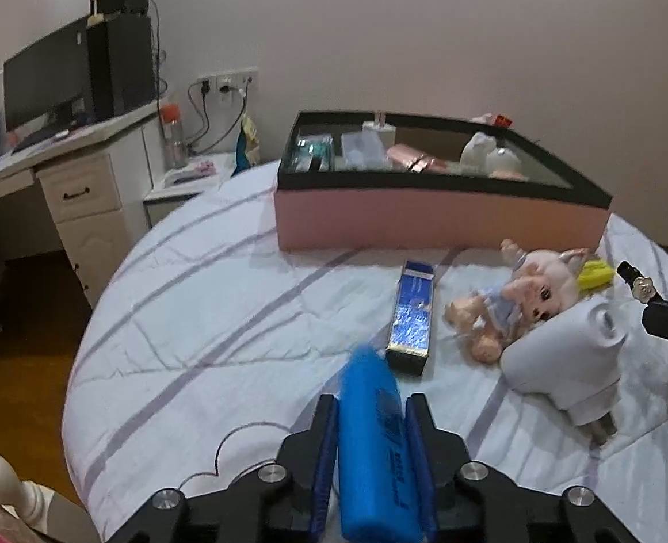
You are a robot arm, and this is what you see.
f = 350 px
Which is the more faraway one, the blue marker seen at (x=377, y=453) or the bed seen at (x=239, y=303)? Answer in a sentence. Of the blue marker seen at (x=377, y=453) and the bed seen at (x=239, y=303), the more distant from the viewpoint is the bed.
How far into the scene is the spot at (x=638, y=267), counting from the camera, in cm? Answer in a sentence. The distance from the camera to the spot at (x=638, y=267) is 23.7 cm.
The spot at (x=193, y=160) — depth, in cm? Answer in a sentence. The distance from the camera to the spot at (x=193, y=160) is 128.1 cm.
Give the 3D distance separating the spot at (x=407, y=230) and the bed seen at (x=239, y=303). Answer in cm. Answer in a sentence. The actual distance between the spot at (x=407, y=230) and the bed seen at (x=239, y=303) is close to 12.4 cm.
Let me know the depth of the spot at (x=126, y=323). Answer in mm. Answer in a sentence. The estimated depth of the spot at (x=126, y=323) from the camera is 183 mm.
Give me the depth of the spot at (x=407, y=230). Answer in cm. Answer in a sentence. Looking through the camera, the spot at (x=407, y=230) is about 24.5 cm away.
